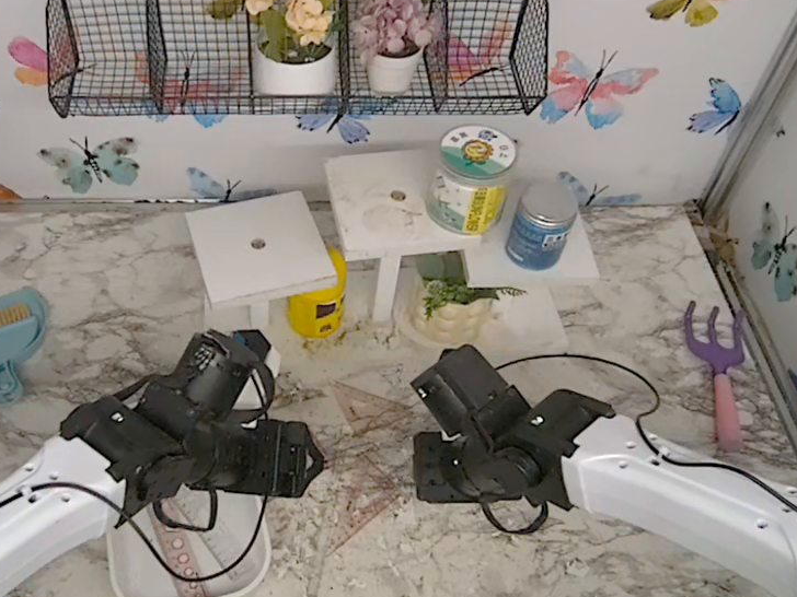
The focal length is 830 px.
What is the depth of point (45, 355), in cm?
107.1
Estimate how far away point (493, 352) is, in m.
1.069
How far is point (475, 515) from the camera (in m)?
0.933
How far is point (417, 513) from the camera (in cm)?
93.4
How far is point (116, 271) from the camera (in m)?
1.163
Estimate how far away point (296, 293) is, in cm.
94.0
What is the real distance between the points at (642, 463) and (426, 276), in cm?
48.2
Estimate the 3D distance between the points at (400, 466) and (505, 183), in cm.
35.5
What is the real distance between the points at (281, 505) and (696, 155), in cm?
77.5
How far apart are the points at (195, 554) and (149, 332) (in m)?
0.314
